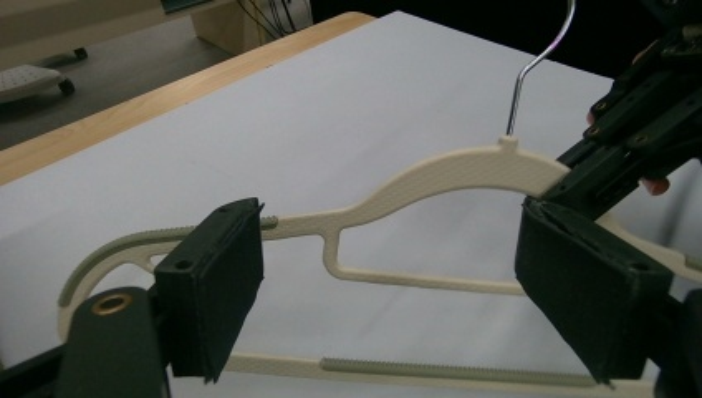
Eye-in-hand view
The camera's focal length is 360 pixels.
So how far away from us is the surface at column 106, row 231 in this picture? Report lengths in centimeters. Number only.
28.4

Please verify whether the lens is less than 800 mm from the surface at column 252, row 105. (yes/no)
Yes.

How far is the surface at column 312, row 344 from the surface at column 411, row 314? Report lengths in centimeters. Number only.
6.7

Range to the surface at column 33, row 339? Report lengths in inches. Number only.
8.8

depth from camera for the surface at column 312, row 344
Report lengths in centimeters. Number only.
22.4

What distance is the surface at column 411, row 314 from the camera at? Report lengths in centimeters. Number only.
23.7

